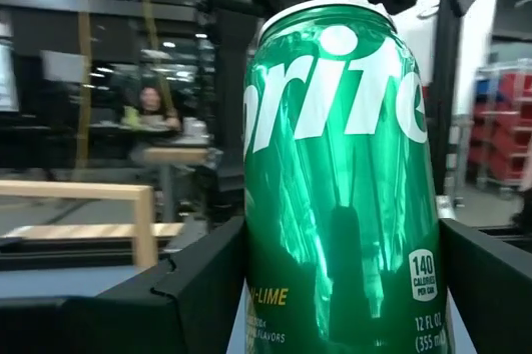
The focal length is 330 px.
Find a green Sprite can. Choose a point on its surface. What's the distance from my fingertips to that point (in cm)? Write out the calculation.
Where the fingertips would meet: pixel (343, 233), depth ≈ 11.0 cm
Green Sprite can: pixel (347, 285), depth ≈ 8.5 cm
Forward = object depth - fingertip depth = 8.5 - 11.0 = -2.5 cm
Right of the fingertips ≈ -0.1 cm
Down from the fingertips ≈ 0.9 cm
Total distance = √(forward² + right² + down²) = √((-2.5)² + (-0.1)² + 0.9²) = 2.7 cm
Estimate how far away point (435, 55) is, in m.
0.46
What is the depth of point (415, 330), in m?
0.09
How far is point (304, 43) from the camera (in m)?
0.10
